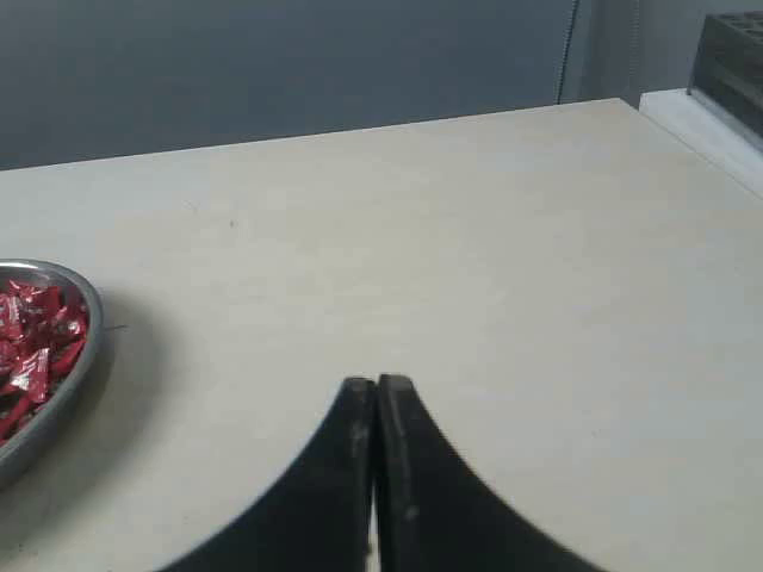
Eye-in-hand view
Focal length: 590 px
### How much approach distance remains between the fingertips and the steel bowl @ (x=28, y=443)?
14.7 centimeters.

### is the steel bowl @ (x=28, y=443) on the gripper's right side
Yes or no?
No.

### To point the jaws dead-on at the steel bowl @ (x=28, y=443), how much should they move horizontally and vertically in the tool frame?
Left 17.4 centimeters / down 11.8 centimeters.

